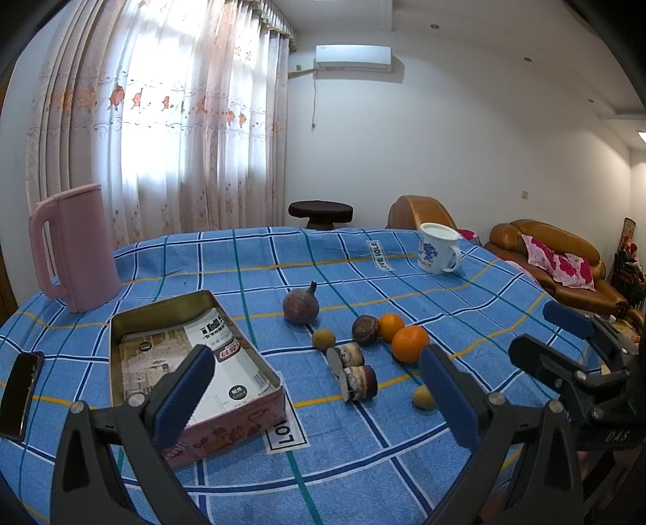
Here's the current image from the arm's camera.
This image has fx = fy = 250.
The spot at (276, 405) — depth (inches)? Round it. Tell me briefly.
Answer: I'd estimate 7 inches.
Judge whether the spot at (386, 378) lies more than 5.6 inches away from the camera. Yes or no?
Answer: Yes
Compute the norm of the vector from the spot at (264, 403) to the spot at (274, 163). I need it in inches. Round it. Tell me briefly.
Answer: About 96 inches apart.
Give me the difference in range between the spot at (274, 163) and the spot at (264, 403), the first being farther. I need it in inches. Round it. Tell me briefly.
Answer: Around 82 inches, I think.
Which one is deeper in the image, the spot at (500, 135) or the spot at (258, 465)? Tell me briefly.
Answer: That would be the spot at (500, 135).
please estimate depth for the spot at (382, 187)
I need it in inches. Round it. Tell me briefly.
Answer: 96 inches.
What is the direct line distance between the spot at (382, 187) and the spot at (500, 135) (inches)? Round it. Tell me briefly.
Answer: Around 63 inches.
